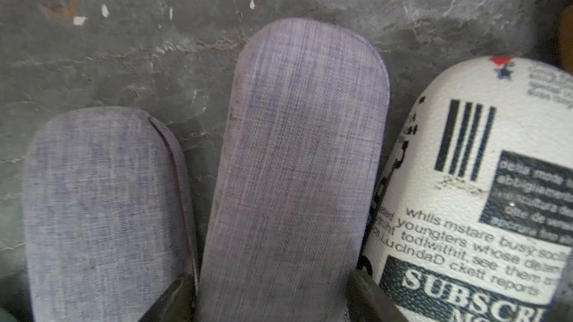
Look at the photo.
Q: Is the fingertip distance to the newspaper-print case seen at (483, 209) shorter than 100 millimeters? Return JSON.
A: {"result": true}
